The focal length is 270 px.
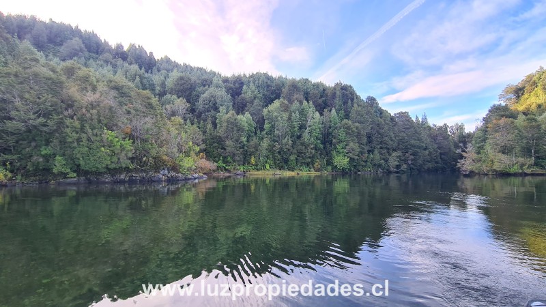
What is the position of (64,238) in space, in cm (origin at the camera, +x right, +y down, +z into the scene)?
(-1049, 428, 1352)

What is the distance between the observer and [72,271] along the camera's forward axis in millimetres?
9602

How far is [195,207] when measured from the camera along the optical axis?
22625 mm

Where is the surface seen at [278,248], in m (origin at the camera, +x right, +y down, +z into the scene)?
(0.27, 4.42, 12.47)

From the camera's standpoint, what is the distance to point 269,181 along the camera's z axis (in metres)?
54.9

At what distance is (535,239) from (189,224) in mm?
18922

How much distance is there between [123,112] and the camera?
160 feet

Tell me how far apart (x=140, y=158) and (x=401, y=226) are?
45.6 meters

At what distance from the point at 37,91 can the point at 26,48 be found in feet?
67.2

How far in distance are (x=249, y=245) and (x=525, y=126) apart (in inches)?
3076

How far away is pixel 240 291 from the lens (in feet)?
27.8

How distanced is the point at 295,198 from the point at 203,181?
2705 cm

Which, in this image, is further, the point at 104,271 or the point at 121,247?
the point at 121,247

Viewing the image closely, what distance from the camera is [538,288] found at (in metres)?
8.55

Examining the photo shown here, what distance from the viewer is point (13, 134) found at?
39969mm

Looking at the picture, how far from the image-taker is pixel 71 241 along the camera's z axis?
13.1 m

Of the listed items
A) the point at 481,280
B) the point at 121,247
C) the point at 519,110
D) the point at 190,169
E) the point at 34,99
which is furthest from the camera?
the point at 519,110

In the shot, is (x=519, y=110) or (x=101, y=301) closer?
(x=101, y=301)

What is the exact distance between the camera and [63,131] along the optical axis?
42.7 meters

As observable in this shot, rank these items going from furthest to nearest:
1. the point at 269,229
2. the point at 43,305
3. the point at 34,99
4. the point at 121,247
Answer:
the point at 34,99
the point at 269,229
the point at 121,247
the point at 43,305

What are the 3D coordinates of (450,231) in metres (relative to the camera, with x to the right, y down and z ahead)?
(10.30, 4.53, 15.55)

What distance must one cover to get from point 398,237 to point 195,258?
10403mm

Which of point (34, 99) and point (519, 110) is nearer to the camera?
point (34, 99)
